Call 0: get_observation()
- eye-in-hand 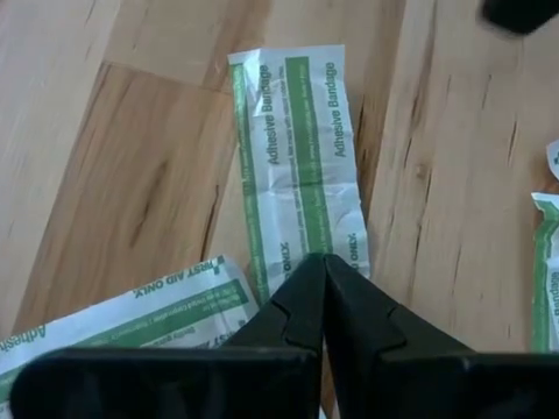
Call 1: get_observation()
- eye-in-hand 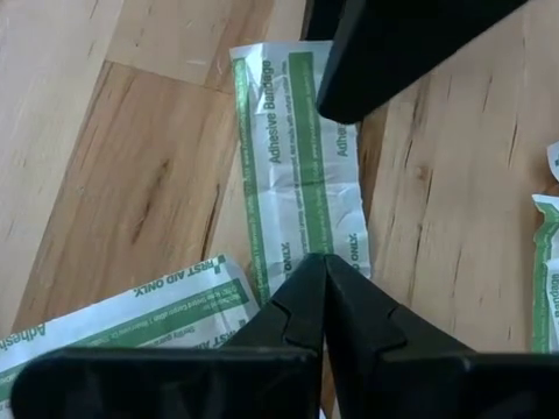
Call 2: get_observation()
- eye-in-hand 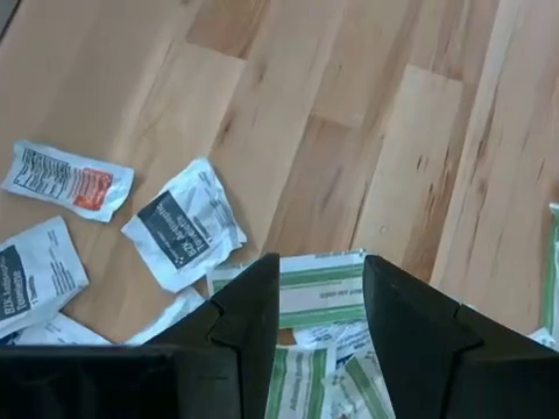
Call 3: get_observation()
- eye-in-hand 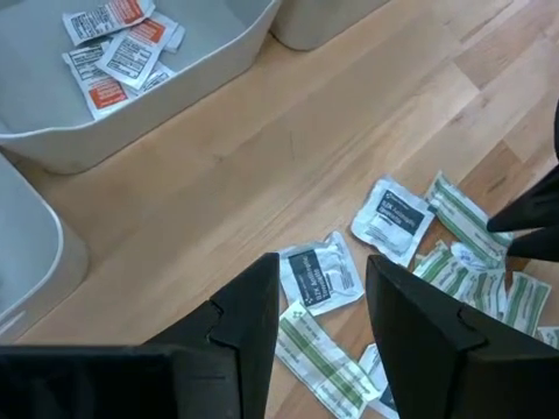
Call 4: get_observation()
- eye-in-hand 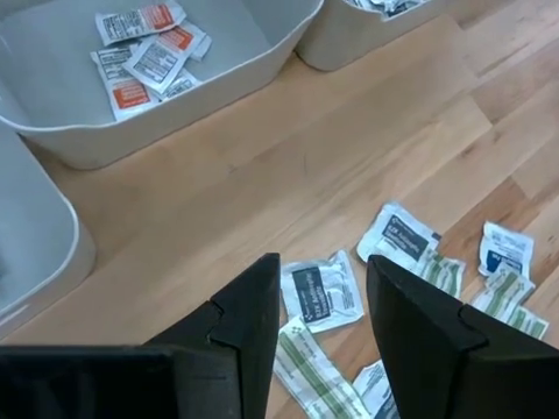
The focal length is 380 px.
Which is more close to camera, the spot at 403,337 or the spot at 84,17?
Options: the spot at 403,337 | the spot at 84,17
the spot at 403,337
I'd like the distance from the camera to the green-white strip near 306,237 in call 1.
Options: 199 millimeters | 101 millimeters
101 millimeters
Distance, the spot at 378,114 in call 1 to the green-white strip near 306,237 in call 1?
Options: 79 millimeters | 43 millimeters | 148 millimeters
43 millimeters
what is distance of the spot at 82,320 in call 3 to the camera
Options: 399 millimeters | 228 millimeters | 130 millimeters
228 millimeters
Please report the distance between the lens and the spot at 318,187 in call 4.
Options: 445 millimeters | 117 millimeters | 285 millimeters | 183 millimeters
285 millimeters
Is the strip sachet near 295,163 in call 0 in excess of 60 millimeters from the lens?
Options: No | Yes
Yes
